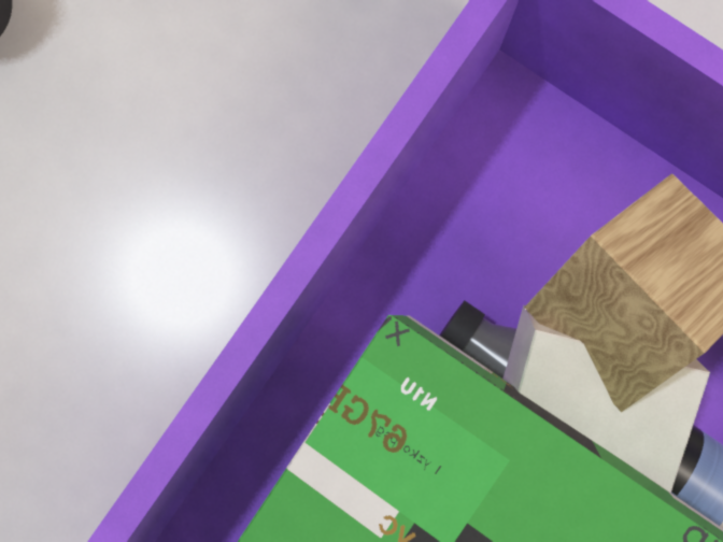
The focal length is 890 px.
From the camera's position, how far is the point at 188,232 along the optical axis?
51.5cm

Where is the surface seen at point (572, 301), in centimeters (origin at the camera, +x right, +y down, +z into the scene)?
(8.9, 1.3, 37.5)

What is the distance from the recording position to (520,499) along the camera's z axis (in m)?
0.34

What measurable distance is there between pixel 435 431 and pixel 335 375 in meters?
0.16

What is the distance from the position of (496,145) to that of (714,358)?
171 mm

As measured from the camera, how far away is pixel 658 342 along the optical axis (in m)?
0.35

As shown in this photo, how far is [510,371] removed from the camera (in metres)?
0.42

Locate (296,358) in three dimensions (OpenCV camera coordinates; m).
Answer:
(-0.037, 0.049, 0.504)

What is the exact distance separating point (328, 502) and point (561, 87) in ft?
0.92

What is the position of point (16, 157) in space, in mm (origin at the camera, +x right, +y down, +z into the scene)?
(-200, -66, 521)

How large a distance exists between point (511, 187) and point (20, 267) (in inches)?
11.22

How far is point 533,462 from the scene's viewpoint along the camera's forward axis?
0.34 meters

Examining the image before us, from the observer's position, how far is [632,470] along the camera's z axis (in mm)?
372

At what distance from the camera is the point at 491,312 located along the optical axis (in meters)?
0.50

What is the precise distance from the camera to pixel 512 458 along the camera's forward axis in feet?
1.12

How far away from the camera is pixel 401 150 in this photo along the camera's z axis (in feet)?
1.29

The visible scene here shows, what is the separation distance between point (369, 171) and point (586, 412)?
5.58 inches
